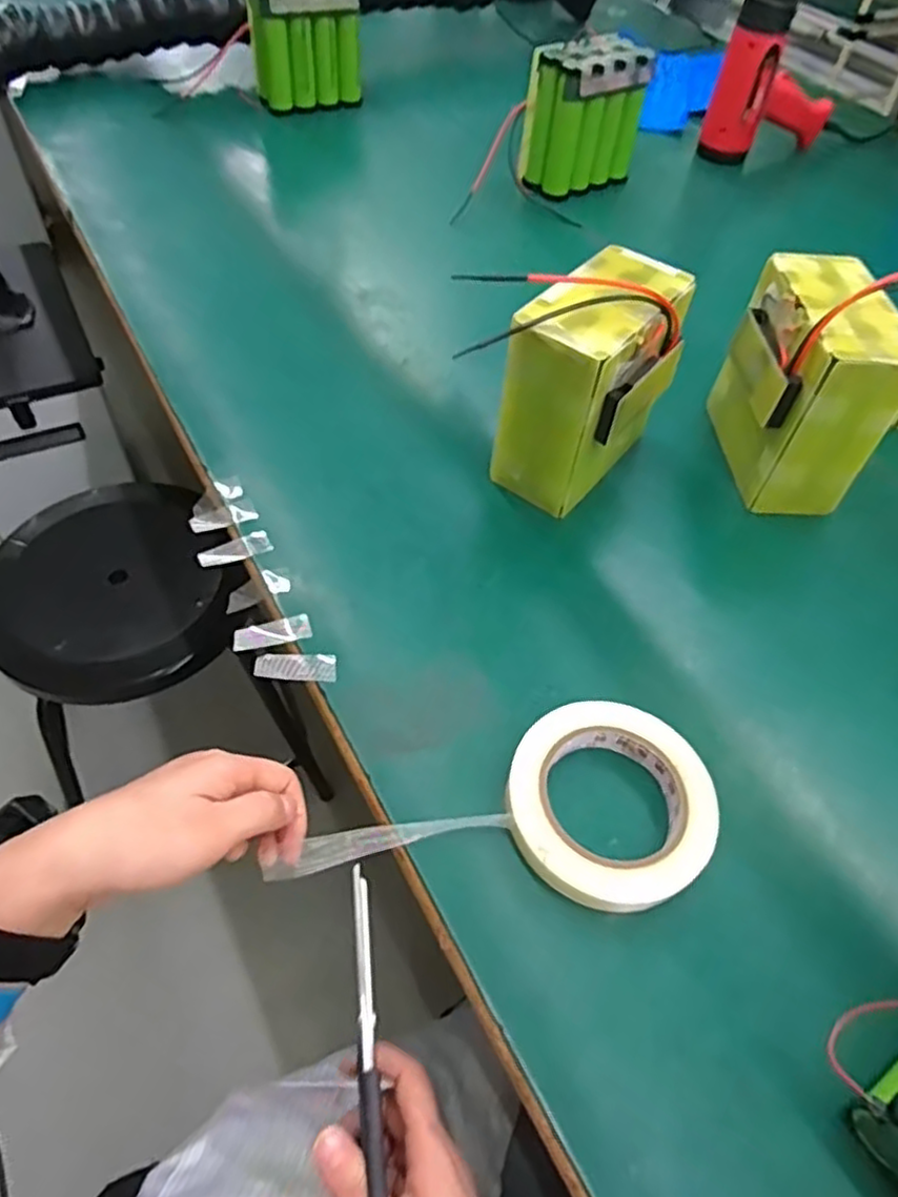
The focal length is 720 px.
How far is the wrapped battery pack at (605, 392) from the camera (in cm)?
55.0
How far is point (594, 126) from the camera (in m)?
0.861
